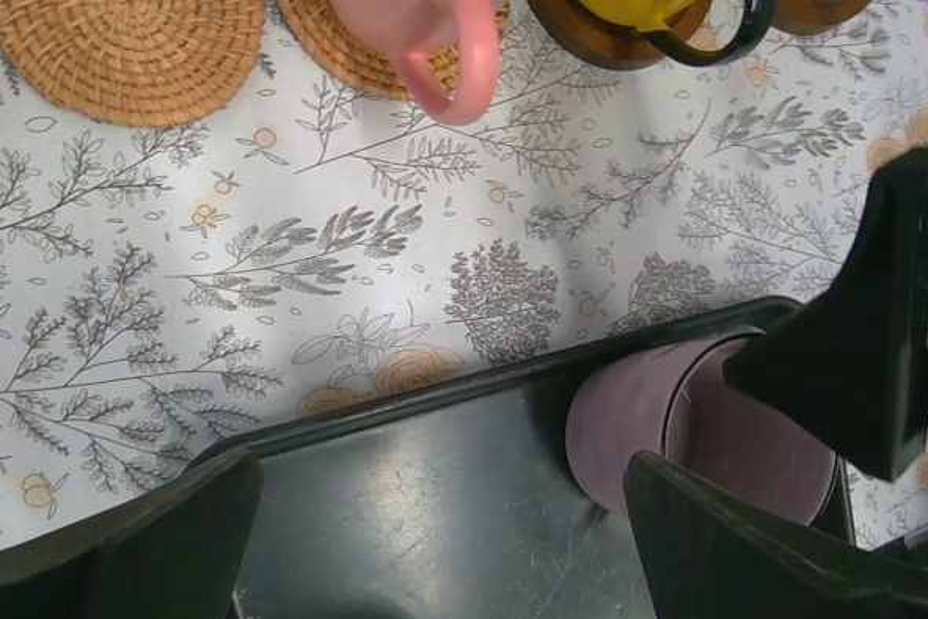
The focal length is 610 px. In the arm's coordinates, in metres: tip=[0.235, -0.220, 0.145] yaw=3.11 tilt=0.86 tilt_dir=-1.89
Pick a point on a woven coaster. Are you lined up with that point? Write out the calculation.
Woven coaster: pixel (118, 62)
Spot straight below the gripper: (360, 413)
Gap right in the image ≈ -0.091 m
Gap up in the image ≈ 0.137 m
Image right, in the arm's axes = (cos(yaw), sin(yaw)) = (cos(3.11), sin(3.11)) = (-1.000, 0.032)
Image up, in the arm's axes = (-sin(yaw), cos(yaw)) = (-0.032, -1.000)
Move = gap right * image right + gap up * image up = -0.091 * (-1.000, 0.032) + 0.137 * (-0.032, -1.000) = (0.087, -0.140) m
Goal = tip + move = (0.235, -0.220) + (0.087, -0.140) = (0.322, -0.360) m
Length of the move = sqrt(0.087^2 + (-0.140)^2) = 0.165 m
Lined up (within 0.02 m)? 0.165 >= 0.02, so no
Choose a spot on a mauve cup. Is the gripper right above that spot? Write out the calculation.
Mauve cup: pixel (663, 401)
Spot straight below the gripper: (360, 413)
Gap right in the image ≈ 0.104 m
Gap up in the image ≈ 0.007 m
Image right, in the arm's axes = (cos(yaw), sin(yaw)) = (cos(3.11), sin(3.11)) = (-1.000, 0.032)
Image up, in the arm's axes = (-sin(yaw), cos(yaw)) = (-0.032, -1.000)
Move = gap right * image right + gap up * image up = 0.104 * (-1.000, 0.032) + 0.007 * (-0.032, -1.000) = (-0.104, -0.004) m
Goal = tip + move = (0.235, -0.220) + (-0.104, -0.004) = (0.131, -0.224) m
Length of the move = sqrt((-0.104)^2 + (-0.004)^2) = 0.104 m
Lined up (within 0.02 m)? 0.104 >= 0.02, so no
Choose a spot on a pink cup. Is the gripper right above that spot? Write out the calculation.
Pink cup: pixel (405, 30)
Spot straight below the gripper: (360, 413)
Gap right in the image ≈ 0.011 m
Gap up in the image ≈ 0.142 m
Image right, in the arm's axes = (cos(yaw), sin(yaw)) = (cos(3.11), sin(3.11)) = (-1.000, 0.032)
Image up, in the arm's axes = (-sin(yaw), cos(yaw)) = (-0.032, -1.000)
Move = gap right * image right + gap up * image up = 0.011 * (-1.000, 0.032) + 0.142 * (-0.032, -1.000) = (-0.016, -0.142) m
Goal = tip + move = (0.235, -0.220) + (-0.016, -0.142) = (0.219, -0.362) m
Length of the move = sqrt((-0.016)^2 + (-0.142)^2) = 0.143 m
Lined up (within 0.02 m)? 0.143 >= 0.02, so no
